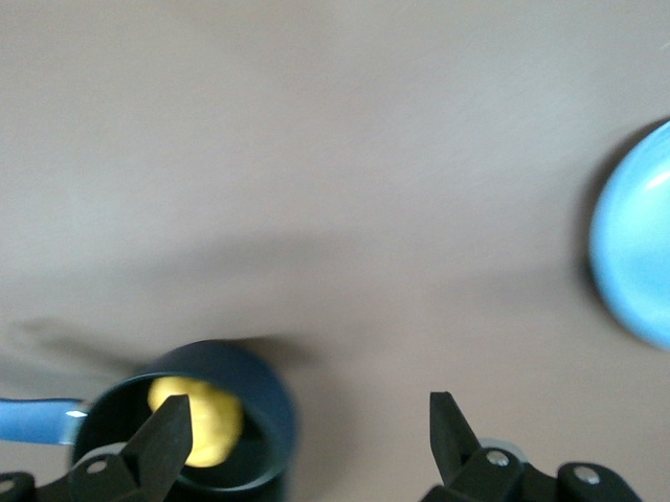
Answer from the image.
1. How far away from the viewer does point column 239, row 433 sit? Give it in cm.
37.5 cm.
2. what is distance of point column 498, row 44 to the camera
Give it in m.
0.322 m.
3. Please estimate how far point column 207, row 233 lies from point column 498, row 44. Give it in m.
0.290 m.
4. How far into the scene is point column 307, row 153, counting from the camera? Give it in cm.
34.5 cm.
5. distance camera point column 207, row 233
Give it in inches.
14.2 in.
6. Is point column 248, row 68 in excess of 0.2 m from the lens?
Yes.
